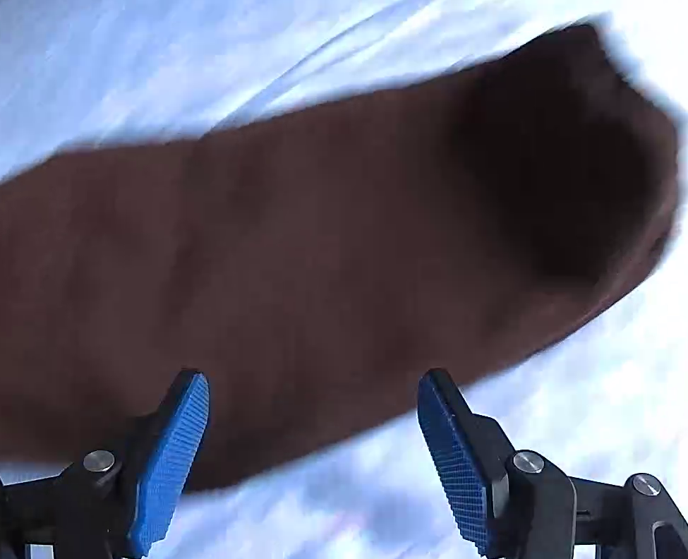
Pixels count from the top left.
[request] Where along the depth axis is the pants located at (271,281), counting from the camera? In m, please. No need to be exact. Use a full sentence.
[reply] The depth of the pants located at (271,281) is 0.22 meters.
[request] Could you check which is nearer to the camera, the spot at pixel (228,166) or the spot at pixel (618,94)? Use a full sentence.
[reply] Of the spot at pixel (228,166) and the spot at pixel (618,94), the lower depth value goes to the spot at pixel (618,94).
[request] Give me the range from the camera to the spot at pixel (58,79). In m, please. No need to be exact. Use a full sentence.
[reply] The distance from the camera to the spot at pixel (58,79) is 0.33 meters.
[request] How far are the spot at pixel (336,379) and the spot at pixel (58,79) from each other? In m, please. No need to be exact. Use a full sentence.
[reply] The 3D distance between the spot at pixel (336,379) and the spot at pixel (58,79) comes to 0.39 meters.
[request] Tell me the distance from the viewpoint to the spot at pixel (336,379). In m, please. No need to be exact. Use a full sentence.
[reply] From the lens, the spot at pixel (336,379) is about 0.20 meters away.
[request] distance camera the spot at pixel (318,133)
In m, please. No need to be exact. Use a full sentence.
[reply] The distance from the camera to the spot at pixel (318,133) is 0.26 meters.
